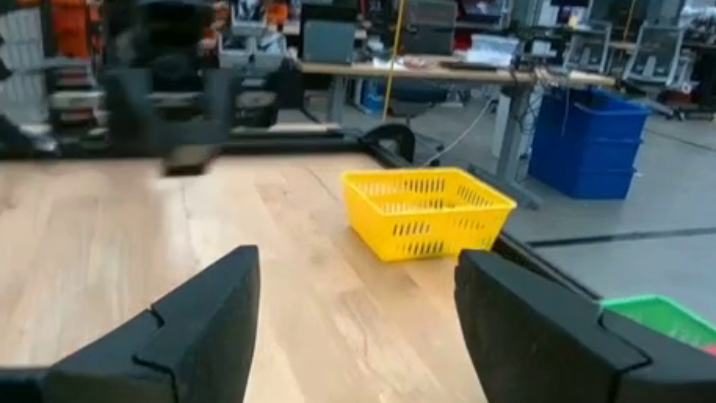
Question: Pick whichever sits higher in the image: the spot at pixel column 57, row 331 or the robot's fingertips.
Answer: the robot's fingertips

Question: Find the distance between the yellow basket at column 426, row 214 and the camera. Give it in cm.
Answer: 46.9 cm

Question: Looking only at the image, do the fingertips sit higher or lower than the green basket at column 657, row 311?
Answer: higher

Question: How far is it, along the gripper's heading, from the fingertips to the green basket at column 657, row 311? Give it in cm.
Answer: 19.3 cm

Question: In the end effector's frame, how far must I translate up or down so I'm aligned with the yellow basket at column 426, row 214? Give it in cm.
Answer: 14.0 cm down

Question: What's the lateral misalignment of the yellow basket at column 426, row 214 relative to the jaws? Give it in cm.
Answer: 10.0 cm right

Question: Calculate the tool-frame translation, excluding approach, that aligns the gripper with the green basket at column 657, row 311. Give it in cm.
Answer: 22.9 cm right and 14.9 cm down

